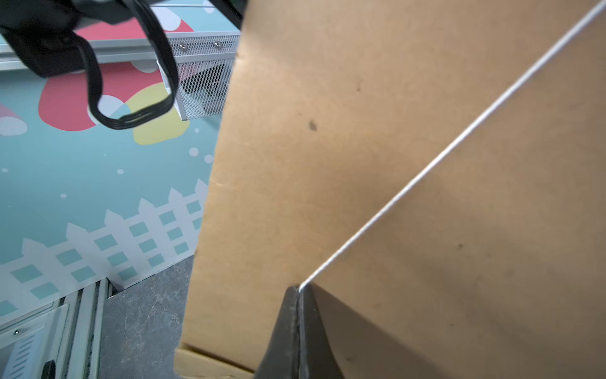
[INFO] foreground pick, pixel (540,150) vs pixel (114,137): pixel (540,150)
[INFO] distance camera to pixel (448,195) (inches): 2.9
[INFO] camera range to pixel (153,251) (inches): 20.7
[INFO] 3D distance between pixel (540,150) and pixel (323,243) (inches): 2.9
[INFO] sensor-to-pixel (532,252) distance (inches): 3.0
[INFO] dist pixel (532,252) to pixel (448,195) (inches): 1.5
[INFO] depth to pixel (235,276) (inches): 3.8
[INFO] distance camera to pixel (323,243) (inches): 3.3
